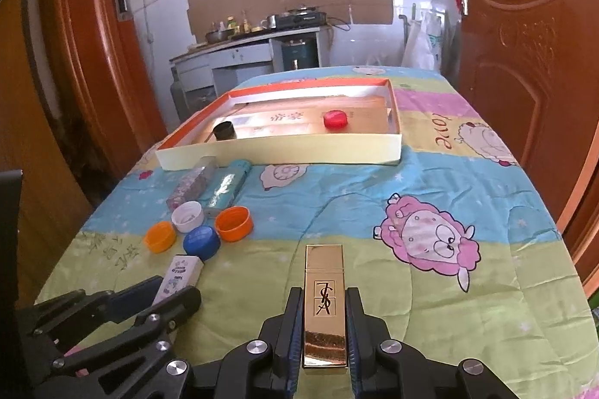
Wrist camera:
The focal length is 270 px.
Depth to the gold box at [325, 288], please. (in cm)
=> About 11.3 cm from the camera.
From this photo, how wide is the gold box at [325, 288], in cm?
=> My estimate is 1.7 cm.
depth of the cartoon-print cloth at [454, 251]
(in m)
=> I'd say 0.171 m.
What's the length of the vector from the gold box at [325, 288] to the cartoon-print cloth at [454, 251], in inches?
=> ~4.3 in
